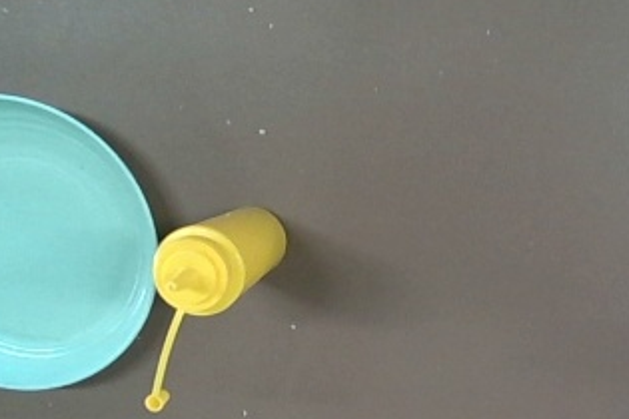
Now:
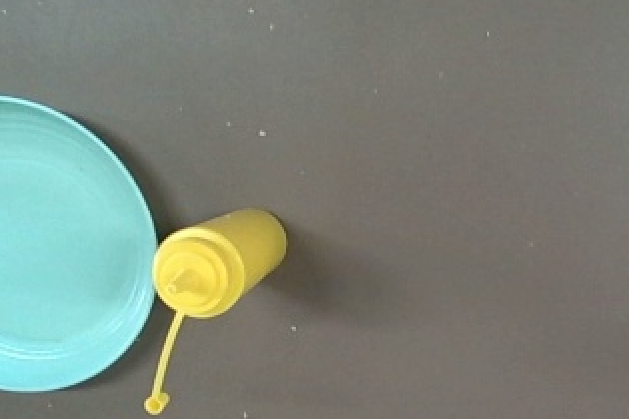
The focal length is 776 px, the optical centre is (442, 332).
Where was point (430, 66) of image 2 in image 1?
[430, 65]
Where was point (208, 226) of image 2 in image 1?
[209, 224]
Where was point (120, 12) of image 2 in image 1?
[121, 11]
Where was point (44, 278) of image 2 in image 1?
[45, 276]
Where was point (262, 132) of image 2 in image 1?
[262, 131]
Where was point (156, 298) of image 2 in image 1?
[157, 296]
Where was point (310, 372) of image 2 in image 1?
[310, 370]
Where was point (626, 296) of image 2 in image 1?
[625, 294]
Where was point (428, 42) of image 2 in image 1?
[428, 41]
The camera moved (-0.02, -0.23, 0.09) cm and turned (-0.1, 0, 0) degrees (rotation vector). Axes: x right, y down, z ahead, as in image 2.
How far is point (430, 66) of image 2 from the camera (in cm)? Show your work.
Same point in image 1: (430, 65)
Lens distortion: small
Without the rotation = (430, 65) rotated by (0.1, 0, 0) degrees = (430, 63)
Disparity in y = 63 - 66 = -3 px, too small to triangulate
Depth by eye ≈ 50.7 cm
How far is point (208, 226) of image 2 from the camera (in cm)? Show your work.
Same point in image 1: (209, 224)
Lens distortion: small
Without the rotation = (209, 224) rotated by (0.1, 0, 0) degrees = (209, 223)
Disparity in y = 223 - 226 = -3 px, too small to triangulate
Depth by eye ≈ 41.1 cm
